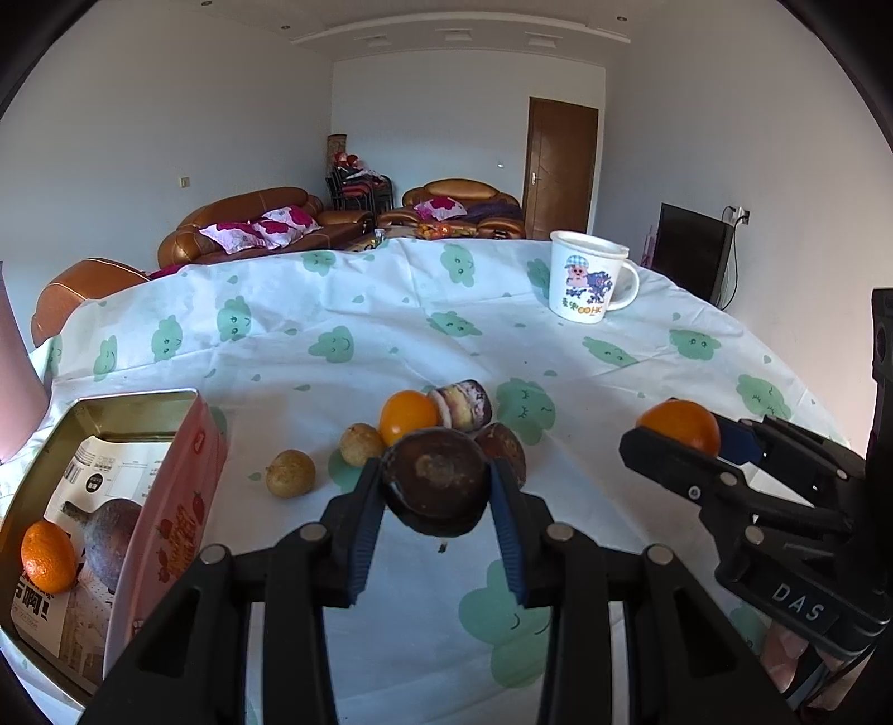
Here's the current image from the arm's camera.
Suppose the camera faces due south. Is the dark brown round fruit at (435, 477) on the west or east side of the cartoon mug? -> East
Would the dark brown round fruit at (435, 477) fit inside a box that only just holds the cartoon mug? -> Yes
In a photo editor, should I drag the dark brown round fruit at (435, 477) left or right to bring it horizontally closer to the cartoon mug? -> Right
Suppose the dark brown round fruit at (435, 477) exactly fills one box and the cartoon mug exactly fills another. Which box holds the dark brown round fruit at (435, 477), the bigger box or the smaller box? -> The smaller box
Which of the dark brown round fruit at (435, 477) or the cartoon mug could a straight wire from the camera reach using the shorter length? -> The dark brown round fruit
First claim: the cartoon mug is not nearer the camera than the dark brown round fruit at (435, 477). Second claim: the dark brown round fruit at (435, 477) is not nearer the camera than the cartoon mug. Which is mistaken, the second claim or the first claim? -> The second claim
